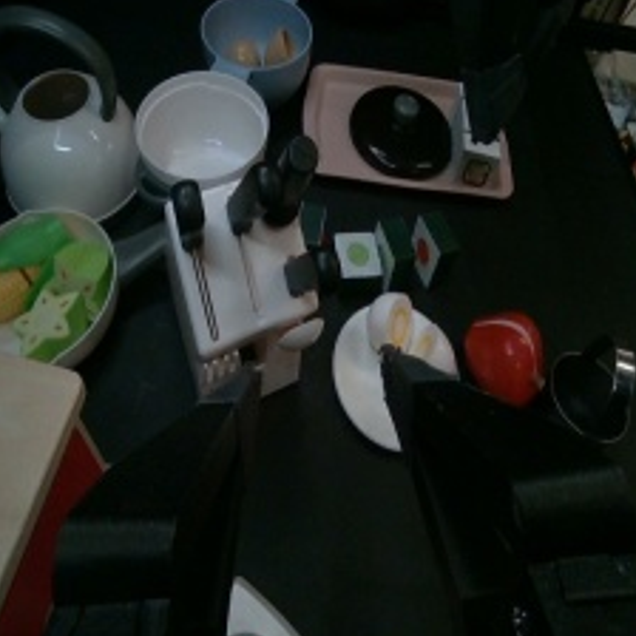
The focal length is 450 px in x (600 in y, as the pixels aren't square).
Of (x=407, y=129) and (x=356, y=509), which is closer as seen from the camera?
(x=356, y=509)

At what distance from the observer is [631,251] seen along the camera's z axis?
17.85 inches

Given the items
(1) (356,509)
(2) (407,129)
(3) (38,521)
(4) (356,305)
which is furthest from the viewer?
(2) (407,129)

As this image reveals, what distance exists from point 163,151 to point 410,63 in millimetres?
338

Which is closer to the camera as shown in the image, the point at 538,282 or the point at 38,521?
the point at 38,521

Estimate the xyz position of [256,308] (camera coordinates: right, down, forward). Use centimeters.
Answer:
(-3.2, -0.4, 23.4)

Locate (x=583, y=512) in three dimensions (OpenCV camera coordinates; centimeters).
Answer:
(4.3, 2.4, 7.3)

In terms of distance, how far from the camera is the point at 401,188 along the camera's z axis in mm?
472

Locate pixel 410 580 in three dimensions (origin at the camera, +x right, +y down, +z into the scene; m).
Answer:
(0.060, 0.128, 0.290)

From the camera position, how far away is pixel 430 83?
0.552m

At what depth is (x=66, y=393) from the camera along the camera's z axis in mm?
201

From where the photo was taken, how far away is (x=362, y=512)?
30.7 cm

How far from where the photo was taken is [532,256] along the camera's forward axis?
44.0 cm

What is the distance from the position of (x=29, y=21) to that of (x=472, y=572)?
1.366ft

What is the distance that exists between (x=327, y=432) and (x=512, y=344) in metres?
0.144

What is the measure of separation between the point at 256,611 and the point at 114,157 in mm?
316

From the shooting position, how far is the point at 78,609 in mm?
68

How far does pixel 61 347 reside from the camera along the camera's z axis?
1.018 feet

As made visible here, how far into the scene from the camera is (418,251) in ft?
1.317

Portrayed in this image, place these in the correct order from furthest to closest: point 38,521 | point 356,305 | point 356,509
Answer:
point 356,305 → point 356,509 → point 38,521

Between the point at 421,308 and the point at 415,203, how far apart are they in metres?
0.109

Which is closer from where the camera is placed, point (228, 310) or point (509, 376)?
point (228, 310)

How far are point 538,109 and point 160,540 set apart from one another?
61.5cm
